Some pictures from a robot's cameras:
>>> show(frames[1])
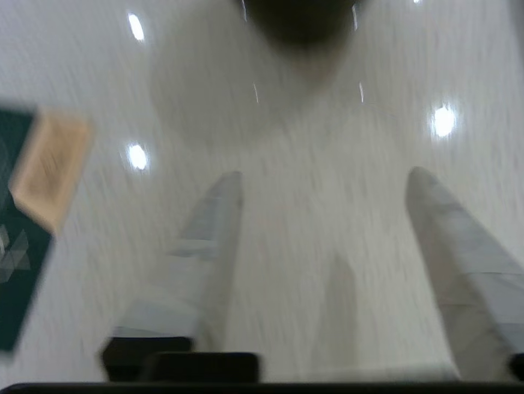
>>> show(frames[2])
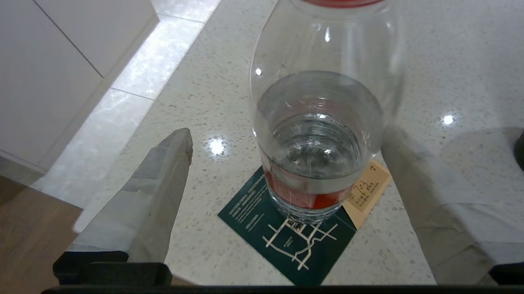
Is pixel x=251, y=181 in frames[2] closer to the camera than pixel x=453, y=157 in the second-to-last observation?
no
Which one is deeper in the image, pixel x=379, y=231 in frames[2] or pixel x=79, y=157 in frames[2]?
pixel x=79, y=157 in frames[2]
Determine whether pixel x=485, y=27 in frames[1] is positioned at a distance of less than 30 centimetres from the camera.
yes
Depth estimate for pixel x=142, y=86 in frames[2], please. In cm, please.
131.0 centimetres
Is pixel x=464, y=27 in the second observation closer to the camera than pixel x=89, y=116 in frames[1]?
no
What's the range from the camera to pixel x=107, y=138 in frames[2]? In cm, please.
121.6 centimetres
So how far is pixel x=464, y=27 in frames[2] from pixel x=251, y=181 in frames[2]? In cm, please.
31.4 centimetres
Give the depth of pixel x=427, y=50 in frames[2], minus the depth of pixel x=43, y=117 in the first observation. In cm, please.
8.3 centimetres
